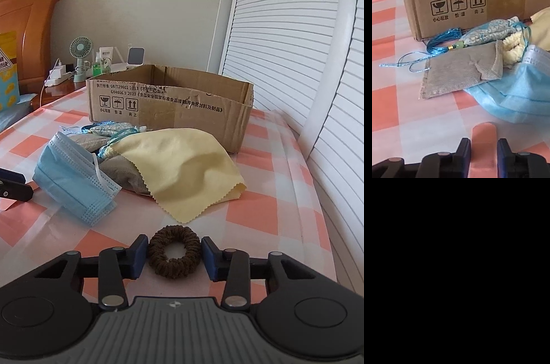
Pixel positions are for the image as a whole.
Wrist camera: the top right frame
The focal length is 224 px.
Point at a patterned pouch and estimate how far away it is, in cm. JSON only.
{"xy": [490, 33], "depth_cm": 23.7}
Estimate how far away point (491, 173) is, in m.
0.144
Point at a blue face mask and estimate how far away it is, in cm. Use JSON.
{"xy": [535, 90], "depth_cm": 15.2}
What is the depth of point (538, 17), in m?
0.263
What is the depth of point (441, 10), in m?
0.256
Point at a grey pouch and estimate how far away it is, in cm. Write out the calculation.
Pixel: (462, 72)
Endpoints: (423, 79), (502, 57)
Apparent span = √((502 − 423)² + (79 − 57)²) = 82 px
Physical span ≈ 8.3 cm
Distance from the camera = focal length × physical span ÷ apparent span = 224 × 8.3 ÷ 82 = 22.7 cm
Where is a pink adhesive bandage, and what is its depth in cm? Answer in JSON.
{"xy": [483, 153], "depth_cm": 15.3}
